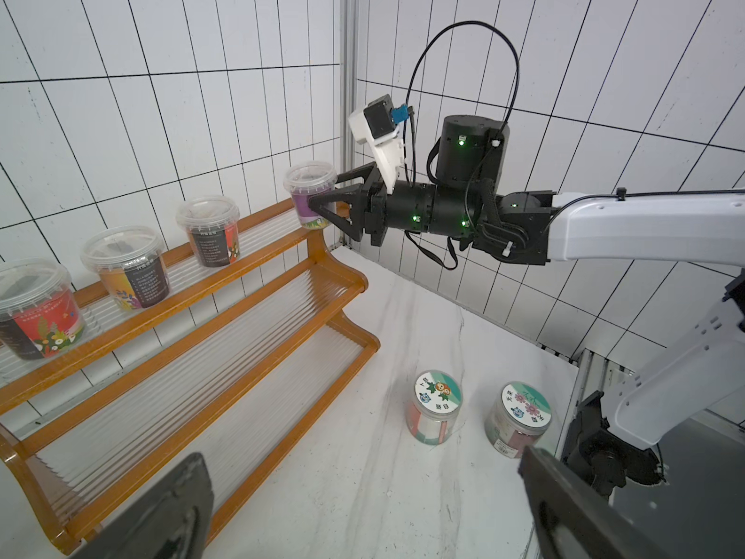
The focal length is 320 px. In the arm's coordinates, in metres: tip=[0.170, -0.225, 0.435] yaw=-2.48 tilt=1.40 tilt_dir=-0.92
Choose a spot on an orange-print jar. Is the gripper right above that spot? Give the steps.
Orange-print jar: at (437, 406)
Spot straight below the gripper: below the image
Gap right in the image ≈ 0.144 m
Gap up in the image ≈ 0.248 m
Image right, in the arm's axes = (cos(yaw), sin(yaw)) = (cos(-2.48), sin(-2.48)) = (-0.789, -0.614)
Image up, in the arm's axes = (-sin(yaw), cos(yaw)) = (0.614, -0.789)
Move = gap right × image right + gap up × image up = 0.144 × (-0.789, -0.614) + 0.248 × (0.614, -0.789) = (0.039, -0.284) m
New position = tip + move = (0.170, -0.225) + (0.039, -0.284) = (0.209, -0.509) m
Length of the move = √(0.039² + (-0.284)²) = 0.287 m
Lined up (within 0.02 m)? 0.287 ≥ 0.02, so no
